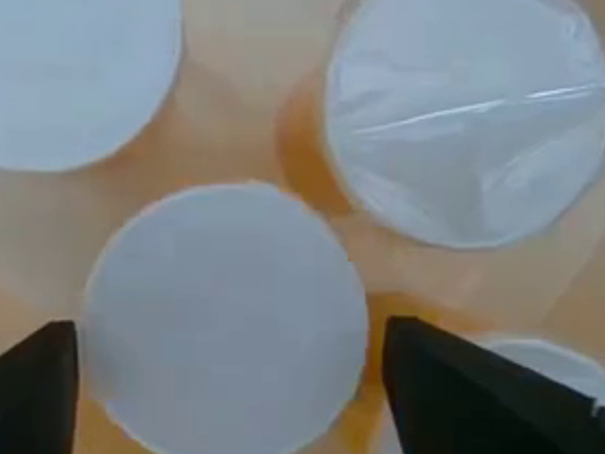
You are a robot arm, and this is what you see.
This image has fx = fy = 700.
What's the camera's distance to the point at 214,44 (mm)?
172 mm
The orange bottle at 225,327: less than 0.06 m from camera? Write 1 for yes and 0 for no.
0
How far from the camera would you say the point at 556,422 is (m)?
0.078 m
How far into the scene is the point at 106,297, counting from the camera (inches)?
4.0 in
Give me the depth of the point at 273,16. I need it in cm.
17.4 cm
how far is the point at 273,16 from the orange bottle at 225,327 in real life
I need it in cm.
9.7 cm
